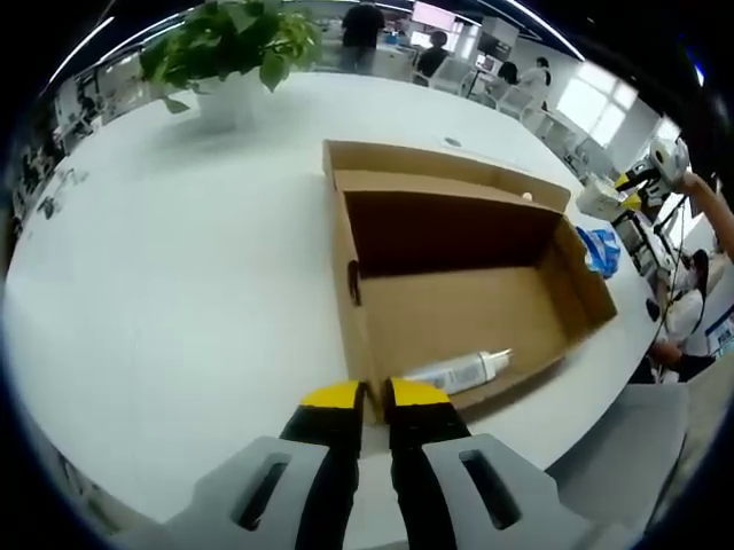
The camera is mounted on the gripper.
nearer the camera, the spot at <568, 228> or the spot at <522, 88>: spot at <568, 228>
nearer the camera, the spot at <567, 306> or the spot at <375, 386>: spot at <375, 386>
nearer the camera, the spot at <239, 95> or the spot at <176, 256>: spot at <176, 256>
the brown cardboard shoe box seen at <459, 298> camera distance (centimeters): 24.4
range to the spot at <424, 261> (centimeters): 25.4
